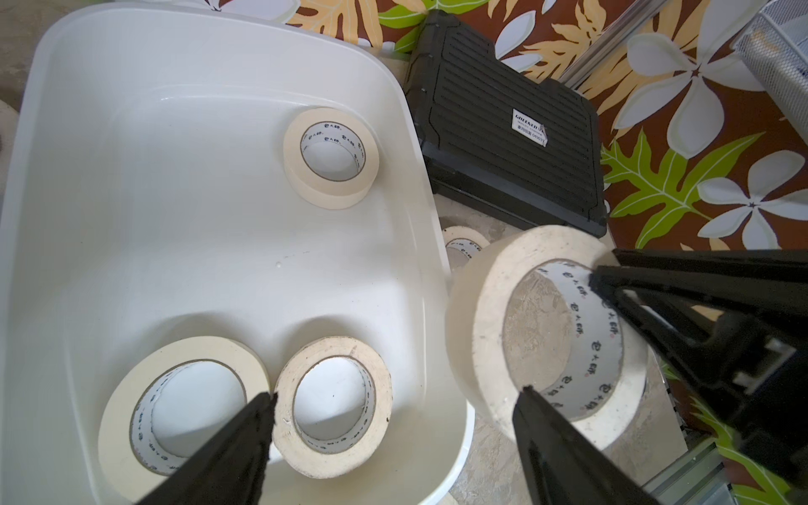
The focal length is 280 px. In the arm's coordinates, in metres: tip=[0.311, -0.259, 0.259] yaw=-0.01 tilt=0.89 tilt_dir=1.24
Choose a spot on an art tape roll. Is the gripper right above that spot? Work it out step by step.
Art tape roll: pixel (318, 458)
Going straight down, the gripper lands at: (318, 376)
Offset right in the picture ≈ 0.003 m
Offset up in the picture ≈ -0.062 m
Picture right, in the arm's axes = (cos(yaw), sin(yaw)) = (cos(-0.01), sin(-0.01)) = (1.000, -0.010)
Picture up, in the arm's axes = (-sin(yaw), cos(yaw)) = (0.010, 1.000)
Move = offset right · picture right + offset up · picture up = 0.003 · (1.000, -0.010) + (-0.062) · (0.010, 1.000) = (0.002, -0.062) m
Target = tip + move = (0.311, -0.259) + (0.002, -0.062) = (0.313, -0.321) m
Length of the move = √(0.002² + (-0.062)²) = 0.062 m
Lined up (within 0.02 m)? 0.062 ≥ 0.02, so no
